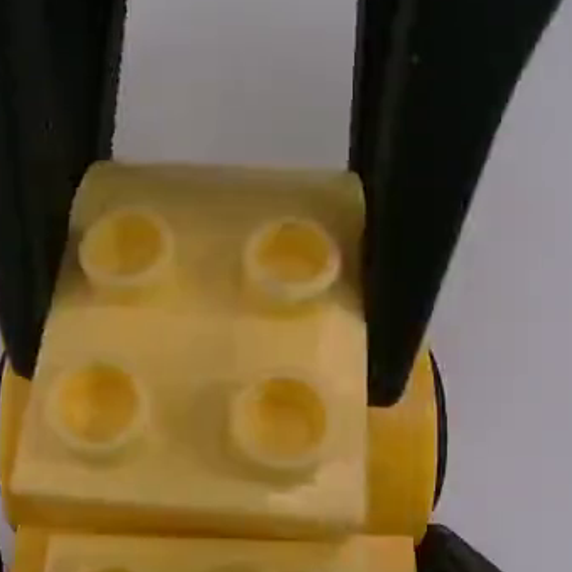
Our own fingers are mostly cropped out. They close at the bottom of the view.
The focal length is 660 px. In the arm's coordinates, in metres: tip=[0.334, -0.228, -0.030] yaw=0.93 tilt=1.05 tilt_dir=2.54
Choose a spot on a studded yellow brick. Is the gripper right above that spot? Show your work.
Studded yellow brick: at (191, 350)
Spot straight below the gripper: (208, 567)
Error right in the picture ≈ 0.002 m
Error up in the picture ≈ 0.010 m
Picture right, in the arm's axes = (cos(yaw), sin(yaw)) = (cos(0.93), sin(0.93)) = (0.598, 0.802)
Picture up, in the arm's axes = (-sin(yaw), cos(yaw)) = (-0.802, 0.598)
Move = error right × picture right + error up × picture up = 0.002 × (0.598, 0.802) + 0.010 × (-0.802, 0.598) = (-0.007, 0.008) m
Target = tip + move = (0.334, -0.228) + (-0.007, 0.008) = (0.327, -0.220) m
Distance to move = √((-0.007)² + 0.008²) = 0.011 m
Lined up (within 0.02 m)? 0.011 < 0.02, so yes
